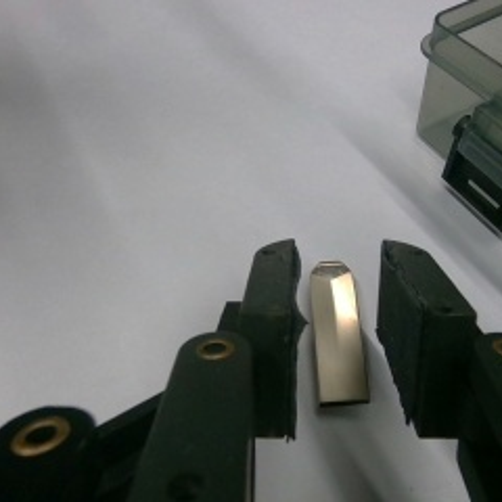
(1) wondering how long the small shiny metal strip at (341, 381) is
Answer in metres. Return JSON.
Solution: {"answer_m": 0.038}
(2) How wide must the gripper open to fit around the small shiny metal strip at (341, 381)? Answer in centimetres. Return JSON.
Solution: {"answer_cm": 1.2}
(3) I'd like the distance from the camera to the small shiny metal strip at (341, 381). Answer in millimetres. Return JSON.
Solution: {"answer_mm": 107}
